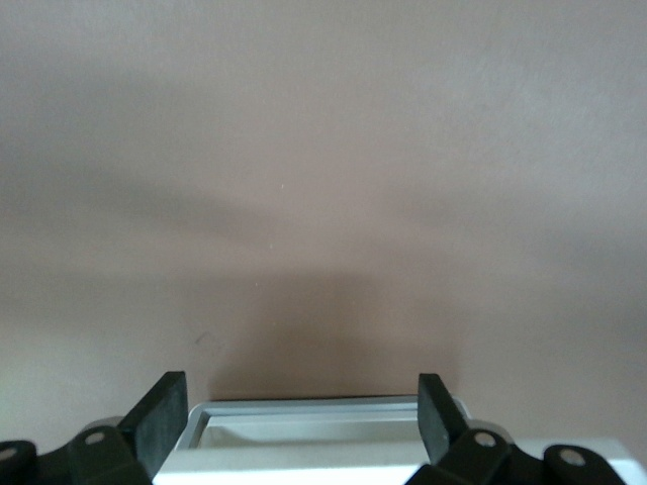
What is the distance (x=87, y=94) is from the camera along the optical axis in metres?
0.313

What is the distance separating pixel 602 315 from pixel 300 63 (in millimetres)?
368

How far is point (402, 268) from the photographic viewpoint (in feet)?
1.199

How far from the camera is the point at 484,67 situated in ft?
0.995

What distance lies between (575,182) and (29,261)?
0.500m

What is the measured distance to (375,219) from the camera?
34.9 cm

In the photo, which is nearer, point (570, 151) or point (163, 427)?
point (163, 427)

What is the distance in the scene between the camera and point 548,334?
390 mm

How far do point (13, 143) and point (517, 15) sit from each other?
417 mm

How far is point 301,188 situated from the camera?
33.9 centimetres

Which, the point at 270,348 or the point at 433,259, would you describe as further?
the point at 270,348

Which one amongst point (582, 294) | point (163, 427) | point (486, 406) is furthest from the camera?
point (486, 406)

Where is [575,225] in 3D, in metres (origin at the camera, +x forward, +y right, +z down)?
(0.349, 0.224, -0.019)

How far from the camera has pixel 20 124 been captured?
0.322 metres

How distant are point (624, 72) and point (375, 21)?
0.199m

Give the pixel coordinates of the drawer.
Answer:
(324, 405)

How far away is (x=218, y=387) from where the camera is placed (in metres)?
0.417

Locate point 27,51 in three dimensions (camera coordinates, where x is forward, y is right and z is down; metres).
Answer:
(0.303, -0.232, -0.152)
